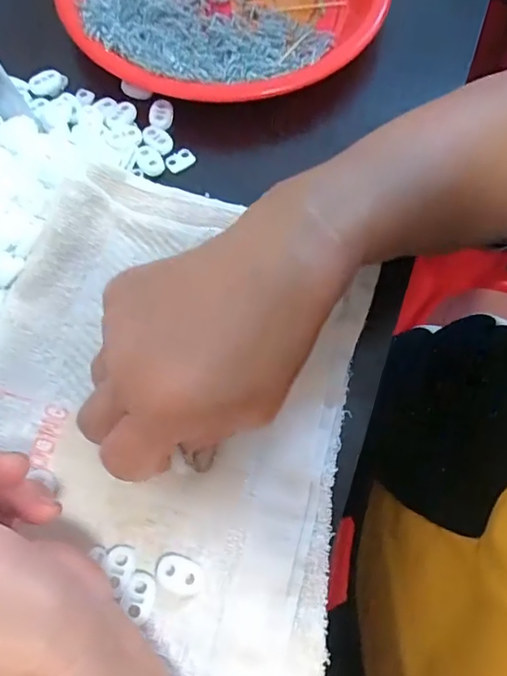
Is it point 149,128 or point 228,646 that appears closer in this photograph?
point 228,646

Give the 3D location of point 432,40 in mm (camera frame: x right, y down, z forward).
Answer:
(170, -280, 498)

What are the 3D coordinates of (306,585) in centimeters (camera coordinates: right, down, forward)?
(2.5, 11.8, 23.2)

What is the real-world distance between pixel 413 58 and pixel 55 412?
0.480 meters

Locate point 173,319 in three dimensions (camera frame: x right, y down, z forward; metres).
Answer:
(-0.029, -0.006, 0.185)

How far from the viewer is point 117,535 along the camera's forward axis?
0.242m

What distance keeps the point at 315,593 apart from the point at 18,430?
0.171 m

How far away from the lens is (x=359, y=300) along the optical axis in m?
0.282

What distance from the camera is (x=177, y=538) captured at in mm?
241

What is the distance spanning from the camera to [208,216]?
0.314 metres

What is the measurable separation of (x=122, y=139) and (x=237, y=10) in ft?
0.460

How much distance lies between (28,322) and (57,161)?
0.100 m

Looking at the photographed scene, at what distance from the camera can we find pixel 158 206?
1.045 feet

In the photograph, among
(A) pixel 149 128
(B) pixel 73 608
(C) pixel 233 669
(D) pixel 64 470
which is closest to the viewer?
(B) pixel 73 608

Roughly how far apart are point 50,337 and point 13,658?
0.174 metres

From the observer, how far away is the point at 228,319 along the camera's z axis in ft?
0.592

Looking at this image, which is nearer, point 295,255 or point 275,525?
point 295,255

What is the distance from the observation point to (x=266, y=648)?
0.723ft

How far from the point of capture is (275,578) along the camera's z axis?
232 millimetres

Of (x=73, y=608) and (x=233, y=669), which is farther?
(x=233, y=669)

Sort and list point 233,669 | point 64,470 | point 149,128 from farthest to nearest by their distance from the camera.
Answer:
1. point 149,128
2. point 64,470
3. point 233,669

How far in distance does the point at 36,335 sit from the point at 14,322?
0.013m

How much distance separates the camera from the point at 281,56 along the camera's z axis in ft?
1.180
